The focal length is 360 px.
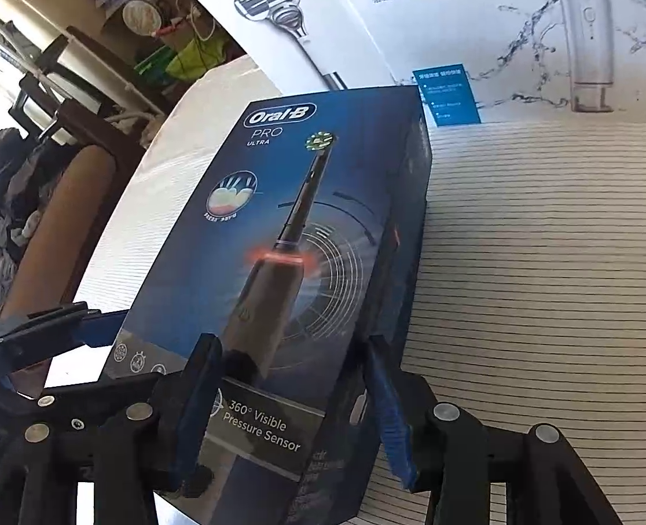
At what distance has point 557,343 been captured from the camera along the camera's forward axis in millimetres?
152

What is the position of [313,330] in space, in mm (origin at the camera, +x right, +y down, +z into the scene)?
(-3, 23, 120)

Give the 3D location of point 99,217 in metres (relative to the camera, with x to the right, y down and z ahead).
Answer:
(-0.668, -0.132, 0.909)

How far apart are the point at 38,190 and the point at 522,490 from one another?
127.2 cm

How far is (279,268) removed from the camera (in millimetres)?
138

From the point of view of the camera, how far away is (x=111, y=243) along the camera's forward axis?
49.6 cm

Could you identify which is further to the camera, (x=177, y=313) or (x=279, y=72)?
(x=279, y=72)

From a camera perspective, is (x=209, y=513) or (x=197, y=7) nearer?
(x=209, y=513)

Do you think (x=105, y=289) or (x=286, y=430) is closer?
(x=286, y=430)

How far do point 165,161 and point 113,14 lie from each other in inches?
63.35

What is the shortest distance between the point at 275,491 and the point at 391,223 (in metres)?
0.109

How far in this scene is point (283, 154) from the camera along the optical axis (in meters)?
0.175

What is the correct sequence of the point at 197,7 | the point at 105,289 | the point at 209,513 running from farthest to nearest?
the point at 197,7 → the point at 105,289 → the point at 209,513

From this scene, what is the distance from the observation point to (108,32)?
4.448 feet

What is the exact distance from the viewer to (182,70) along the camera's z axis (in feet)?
4.178

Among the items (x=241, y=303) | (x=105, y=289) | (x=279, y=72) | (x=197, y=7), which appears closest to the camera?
(x=241, y=303)

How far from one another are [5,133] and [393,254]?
1.373 meters

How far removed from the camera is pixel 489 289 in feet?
0.610

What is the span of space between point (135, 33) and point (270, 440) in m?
2.113

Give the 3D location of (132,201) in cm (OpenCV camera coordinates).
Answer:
(-31.3, -10.0, 52.0)

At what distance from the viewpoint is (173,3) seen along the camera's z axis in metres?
1.312

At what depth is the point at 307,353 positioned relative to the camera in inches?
4.56

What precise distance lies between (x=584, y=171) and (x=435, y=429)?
0.654 ft
